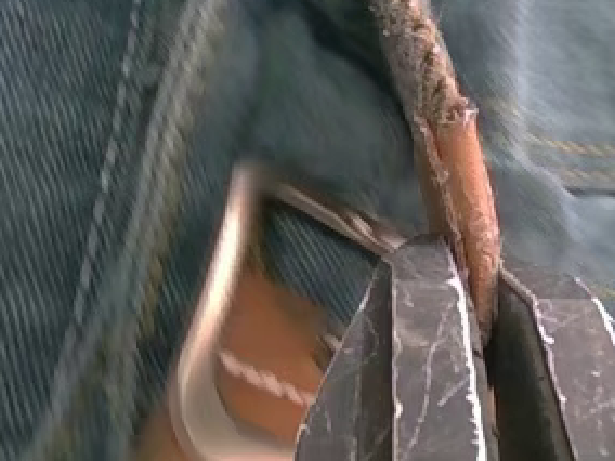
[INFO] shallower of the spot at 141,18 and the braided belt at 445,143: the braided belt at 445,143
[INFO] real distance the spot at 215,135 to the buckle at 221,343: 3.3cm
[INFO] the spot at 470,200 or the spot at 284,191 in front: the spot at 470,200
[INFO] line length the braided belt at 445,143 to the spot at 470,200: 0.8cm
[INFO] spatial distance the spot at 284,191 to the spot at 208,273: 1.8cm
